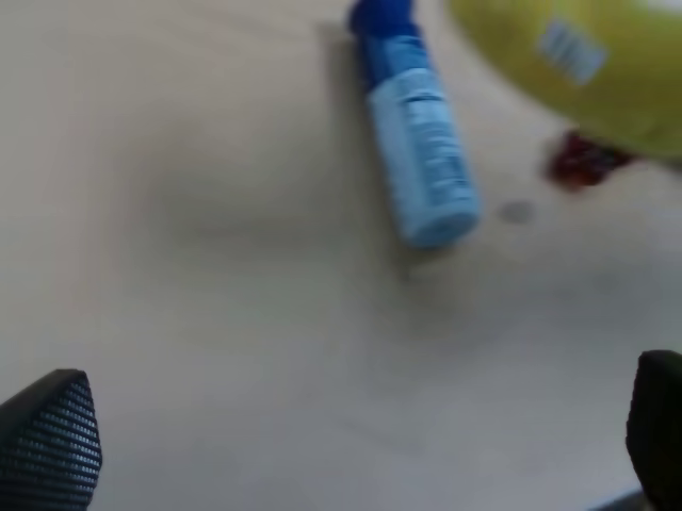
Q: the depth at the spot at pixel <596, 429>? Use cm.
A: 38.3 cm.
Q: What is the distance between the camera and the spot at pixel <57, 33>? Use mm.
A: 437 mm.
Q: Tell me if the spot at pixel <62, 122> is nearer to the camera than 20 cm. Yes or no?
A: No.
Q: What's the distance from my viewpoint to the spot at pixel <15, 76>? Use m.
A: 0.420 m.
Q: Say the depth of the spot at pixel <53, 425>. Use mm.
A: 104 mm.
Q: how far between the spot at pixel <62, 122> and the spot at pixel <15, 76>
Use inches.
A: 1.9 in.
